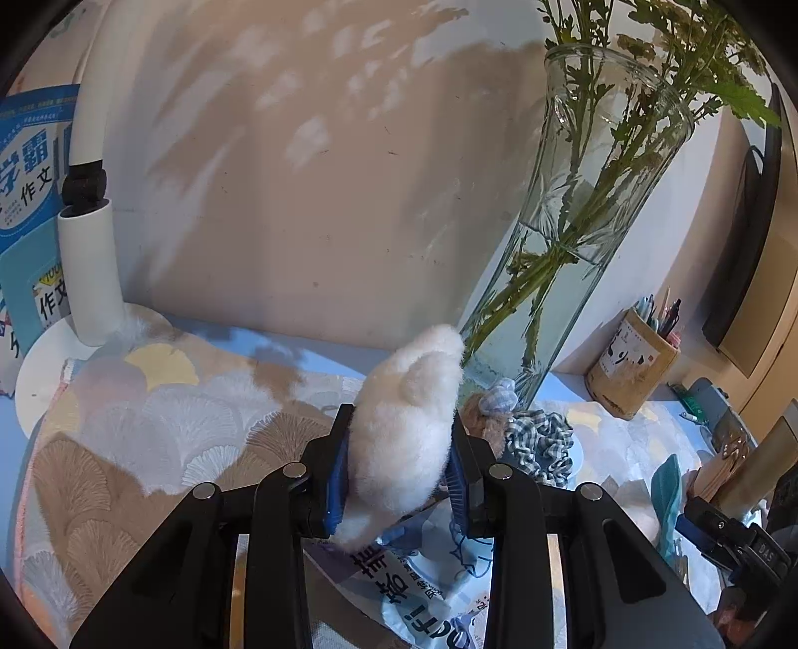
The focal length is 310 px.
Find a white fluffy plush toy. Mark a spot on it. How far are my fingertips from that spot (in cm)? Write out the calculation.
Where the fingertips would meet: at (394, 414), depth ~ 13.1 cm
White fluffy plush toy: at (400, 431), depth ~ 8.2 cm
Ahead = object depth - fingertip depth = 8.2 - 13.1 = -4.9 cm
Right of the fingertips ~ 0.2 cm
Down from the fingertips ~ -0.8 cm
Total distance = sqrt(ahead**2 + right**2 + down**2) = sqrt((-4.9)**2 + 0.2**2 + (-0.8)**2) = 5.0 cm
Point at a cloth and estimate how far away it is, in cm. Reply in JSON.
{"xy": [536, 436], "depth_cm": 16.3}
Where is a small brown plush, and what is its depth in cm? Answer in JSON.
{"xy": [489, 427], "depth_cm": 16.4}
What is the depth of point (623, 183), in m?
0.132
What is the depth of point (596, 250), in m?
0.163
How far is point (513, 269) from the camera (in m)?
0.195
